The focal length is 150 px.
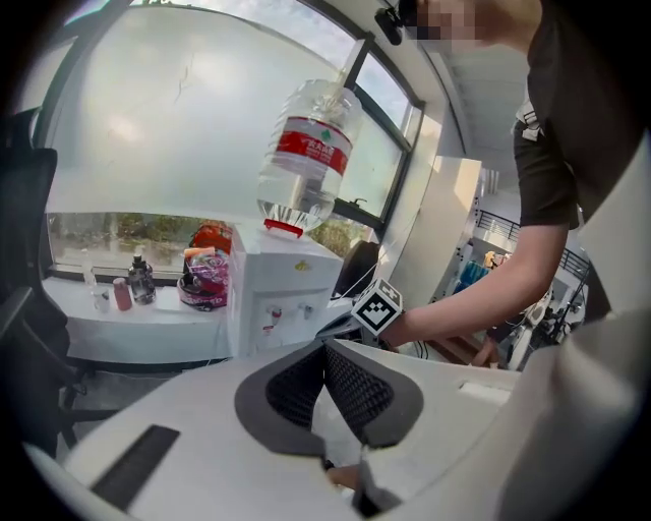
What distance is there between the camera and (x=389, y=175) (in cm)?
133.3

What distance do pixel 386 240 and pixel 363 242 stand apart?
38.7cm

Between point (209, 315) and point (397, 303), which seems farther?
point (209, 315)

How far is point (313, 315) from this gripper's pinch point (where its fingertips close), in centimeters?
46.5

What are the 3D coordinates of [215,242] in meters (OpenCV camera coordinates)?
(-0.550, -0.086, 0.671)

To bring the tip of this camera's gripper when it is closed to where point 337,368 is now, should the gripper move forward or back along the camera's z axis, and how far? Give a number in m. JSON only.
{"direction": "back", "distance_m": 0.031}

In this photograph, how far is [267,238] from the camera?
1.321ft

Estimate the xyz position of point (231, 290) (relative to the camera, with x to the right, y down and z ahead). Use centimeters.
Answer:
(-32.9, 10.9, 48.6)

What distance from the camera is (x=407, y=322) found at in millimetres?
250

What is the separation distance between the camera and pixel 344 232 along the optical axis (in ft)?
4.68

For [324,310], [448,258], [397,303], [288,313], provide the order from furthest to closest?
[448,258], [324,310], [288,313], [397,303]

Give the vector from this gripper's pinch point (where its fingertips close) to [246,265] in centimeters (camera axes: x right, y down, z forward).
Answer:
(-17.7, -4.2, 20.0)

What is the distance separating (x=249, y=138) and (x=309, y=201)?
2.315 ft

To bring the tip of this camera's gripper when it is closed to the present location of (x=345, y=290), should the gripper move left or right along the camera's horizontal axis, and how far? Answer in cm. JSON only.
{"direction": "right", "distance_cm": 16.5}

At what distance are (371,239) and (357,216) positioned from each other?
1.346ft

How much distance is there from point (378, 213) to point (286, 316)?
1377 mm

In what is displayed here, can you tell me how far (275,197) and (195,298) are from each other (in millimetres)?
614

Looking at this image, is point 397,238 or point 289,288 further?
point 397,238

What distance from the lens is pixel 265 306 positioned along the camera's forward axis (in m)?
0.41

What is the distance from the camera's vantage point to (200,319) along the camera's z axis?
22.35 inches

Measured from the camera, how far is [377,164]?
47.11 inches

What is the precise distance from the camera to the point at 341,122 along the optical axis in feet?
1.08

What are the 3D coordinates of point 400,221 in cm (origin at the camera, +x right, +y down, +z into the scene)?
(74.6, -38.2, 140.3)

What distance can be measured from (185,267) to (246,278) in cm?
62.0

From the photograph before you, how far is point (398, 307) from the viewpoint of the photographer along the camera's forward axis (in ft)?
0.78

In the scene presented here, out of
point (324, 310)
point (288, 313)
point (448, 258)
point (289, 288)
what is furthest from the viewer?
point (448, 258)

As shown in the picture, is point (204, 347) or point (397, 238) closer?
point (204, 347)
